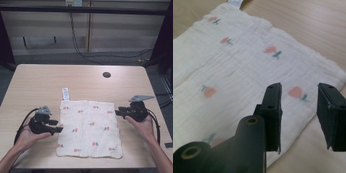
distance from pixel (206,92) to the cloth at (216,78) is roughly 22 millimeters
The real-world distance between pixel (189,82) and pixel (324,32) is approximately 195 millimeters.
The camera is separated from pixel (274,48) by 217 millimeters.
Looking at the cloth at (216,78) and pixel (209,19), the one further back is pixel (209,19).
Pixel (206,92) lies at roughly 207 millimeters from the camera.
The camera sees pixel (324,32) at a depth of 207 millimeters.
The distance from pixel (239,137) to pixel (209,19) is 295 millimeters.
Checking pixel (327,34) against pixel (239,137), the farther from the camera turns out to be pixel (327,34).
